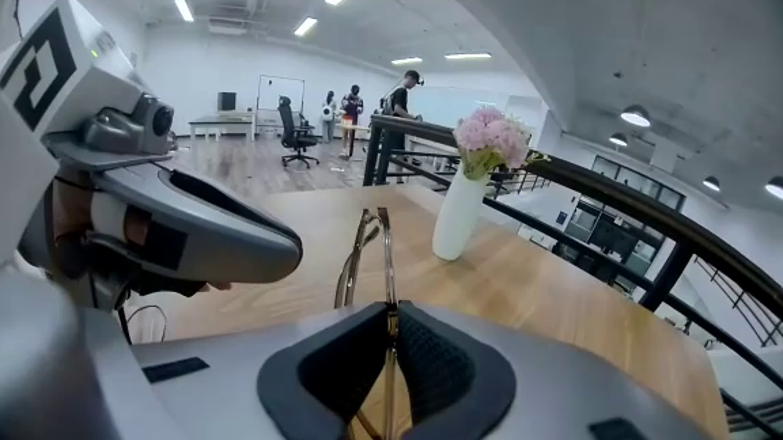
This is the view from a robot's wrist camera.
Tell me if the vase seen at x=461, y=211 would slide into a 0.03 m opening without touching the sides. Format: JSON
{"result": false}
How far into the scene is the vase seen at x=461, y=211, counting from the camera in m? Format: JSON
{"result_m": 0.367}
